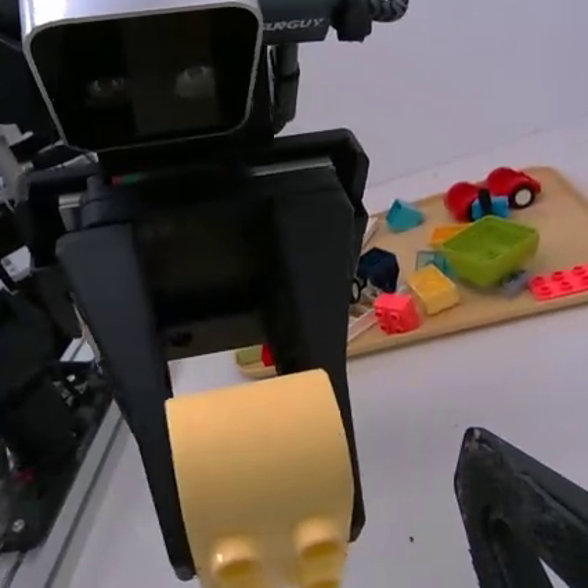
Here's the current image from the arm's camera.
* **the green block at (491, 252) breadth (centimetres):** 7.8
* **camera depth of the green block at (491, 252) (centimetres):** 50.9
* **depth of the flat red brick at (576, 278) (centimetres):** 45.8
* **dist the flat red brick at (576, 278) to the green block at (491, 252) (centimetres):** 7.4
